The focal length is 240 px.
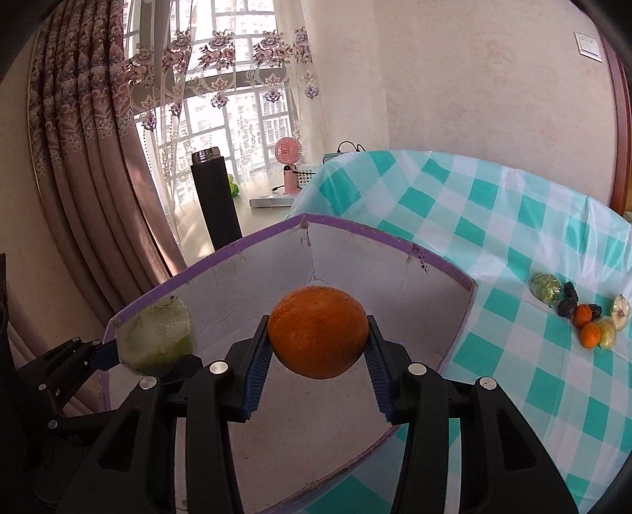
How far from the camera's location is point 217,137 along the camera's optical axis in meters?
1.00

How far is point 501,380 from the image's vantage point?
0.20m

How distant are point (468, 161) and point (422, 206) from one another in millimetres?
177

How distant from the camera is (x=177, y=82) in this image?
0.56 m

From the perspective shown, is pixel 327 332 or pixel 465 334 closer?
pixel 327 332

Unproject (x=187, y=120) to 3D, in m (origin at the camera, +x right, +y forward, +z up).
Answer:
(-0.507, 0.728, 0.549)

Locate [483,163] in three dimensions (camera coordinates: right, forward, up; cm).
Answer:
(34.5, 39.1, 20.6)

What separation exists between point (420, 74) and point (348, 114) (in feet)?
1.17

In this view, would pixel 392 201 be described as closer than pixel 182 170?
Yes

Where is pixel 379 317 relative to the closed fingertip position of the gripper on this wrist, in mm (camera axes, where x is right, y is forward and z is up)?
(81, 184, -38)

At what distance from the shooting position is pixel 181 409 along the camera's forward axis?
6.2 cm

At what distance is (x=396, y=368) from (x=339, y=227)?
24.3 cm

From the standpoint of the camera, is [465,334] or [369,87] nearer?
[465,334]

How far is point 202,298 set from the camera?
286 millimetres

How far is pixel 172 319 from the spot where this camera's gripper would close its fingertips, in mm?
93

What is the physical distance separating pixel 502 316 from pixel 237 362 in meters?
0.36

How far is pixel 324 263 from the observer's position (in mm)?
362

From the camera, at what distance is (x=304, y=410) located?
0.22 meters

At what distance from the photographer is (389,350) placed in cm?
9.0

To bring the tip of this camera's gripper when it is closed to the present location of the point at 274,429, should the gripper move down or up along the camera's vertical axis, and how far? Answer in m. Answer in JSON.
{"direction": "down", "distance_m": 0.137}

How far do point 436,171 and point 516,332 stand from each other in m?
0.35

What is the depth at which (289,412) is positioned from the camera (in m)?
0.22

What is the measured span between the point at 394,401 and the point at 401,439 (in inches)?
7.08

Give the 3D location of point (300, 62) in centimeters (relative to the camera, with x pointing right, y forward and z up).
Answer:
(-7.1, 76.8, 83.8)

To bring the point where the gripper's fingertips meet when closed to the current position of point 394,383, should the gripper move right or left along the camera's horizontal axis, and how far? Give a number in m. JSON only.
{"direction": "right", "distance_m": 0.025}

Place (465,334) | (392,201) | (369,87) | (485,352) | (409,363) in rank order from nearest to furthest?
(409,363) → (485,352) → (465,334) → (392,201) → (369,87)

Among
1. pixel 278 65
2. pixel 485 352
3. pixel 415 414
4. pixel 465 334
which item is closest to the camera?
pixel 415 414
